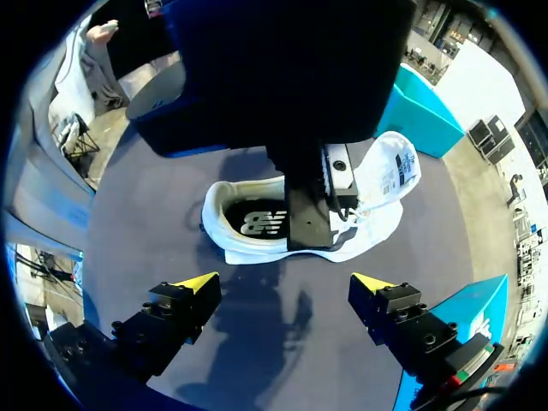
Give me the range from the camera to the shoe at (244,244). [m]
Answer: Somewhere near 0.171 m.
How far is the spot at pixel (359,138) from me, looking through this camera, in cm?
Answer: It's roughly 6.0 cm from the lens.
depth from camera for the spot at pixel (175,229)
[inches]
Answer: Approximately 9.4 in.
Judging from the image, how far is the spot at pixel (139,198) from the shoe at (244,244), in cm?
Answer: Straight line: 24.1 cm.
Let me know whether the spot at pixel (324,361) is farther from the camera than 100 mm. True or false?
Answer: true
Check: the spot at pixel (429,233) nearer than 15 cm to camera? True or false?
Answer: false
